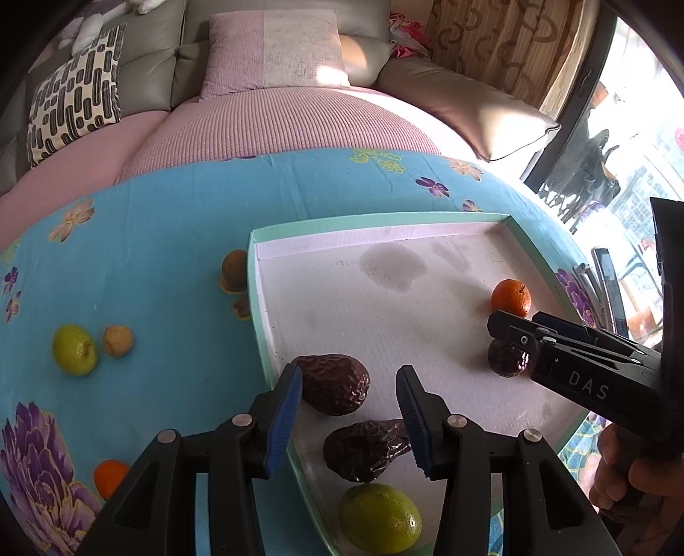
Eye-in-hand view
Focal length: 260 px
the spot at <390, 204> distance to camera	26.7cm.
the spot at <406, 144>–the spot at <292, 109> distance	22.5cm.
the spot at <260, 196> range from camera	24.0cm.
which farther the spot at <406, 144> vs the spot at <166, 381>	The spot at <406, 144>.
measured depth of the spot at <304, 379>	13.1cm.
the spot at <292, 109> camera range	38.7cm.
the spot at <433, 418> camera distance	7.9cm.
